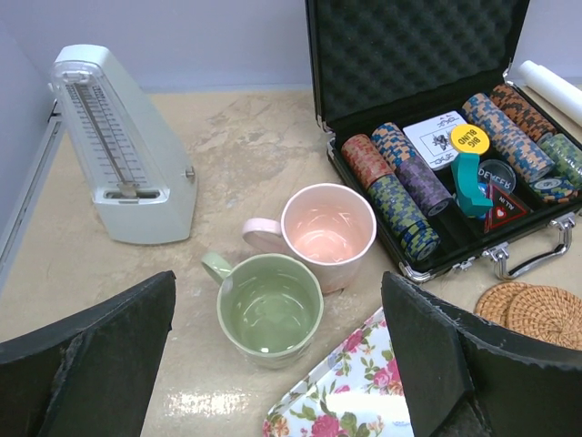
Query: Could you figure out which of the white metronome and the pink cup is farther away?
Result: The pink cup
Query: I'm curious how wide the white metronome is.
Result: 3.6 in
Query: Estimate how far from the lens the wicker coaster at pixel x=542, y=313 is.
Result: 14.2 in
Query: How long is the white metronome physically?
Result: 8.1 in
